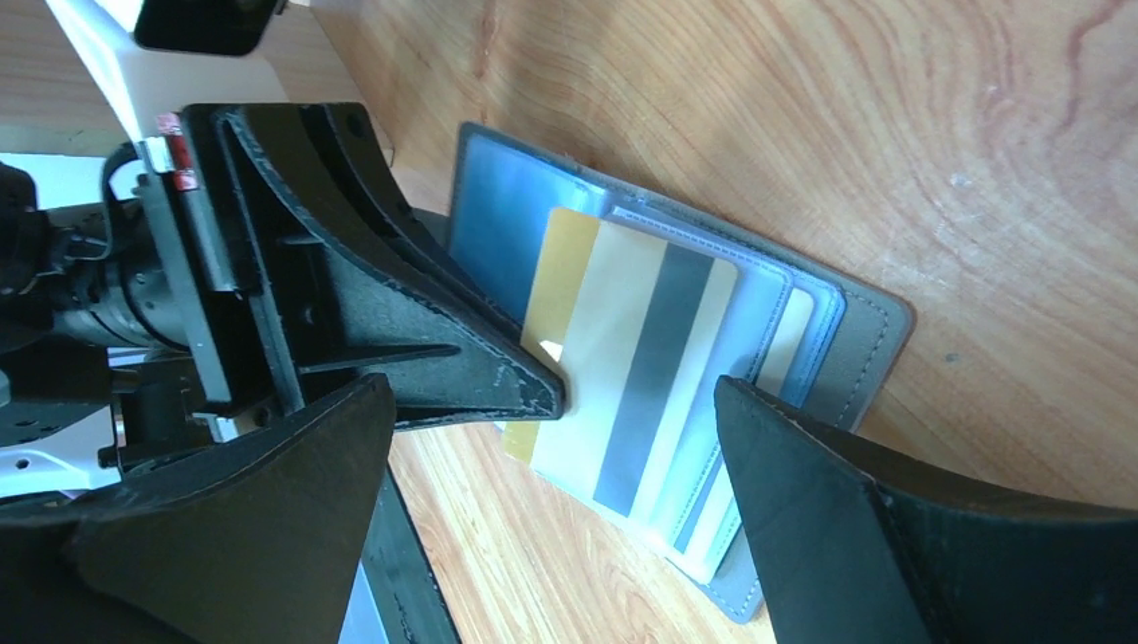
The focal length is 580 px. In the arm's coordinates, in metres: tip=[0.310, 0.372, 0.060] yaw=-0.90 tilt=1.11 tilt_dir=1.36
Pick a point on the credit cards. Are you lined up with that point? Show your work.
Credit cards: pixel (631, 364)
Where the gripper would land if lowered straight down: (617, 374)
Error right in the image ≈ 0.004 m
Error up in the image ≈ 0.003 m
Image right, in the arm's axes = (cos(yaw), sin(yaw)) = (cos(-0.90), sin(-0.90)) = (0.622, -0.783)
Image up, in the arm's axes = (-sin(yaw), cos(yaw)) = (0.783, 0.622)
Move = error right · image right + error up · image up = 0.004 · (0.622, -0.783) + 0.003 · (0.783, 0.622) = (0.005, -0.001) m
New position = tip + move = (0.310, 0.372) + (0.005, -0.001) = (0.315, 0.371) m
Length of the move = √(0.005² + (-0.001)²) = 0.005 m
Lined up (within 0.02 m)? 0.005 < 0.02, so yes
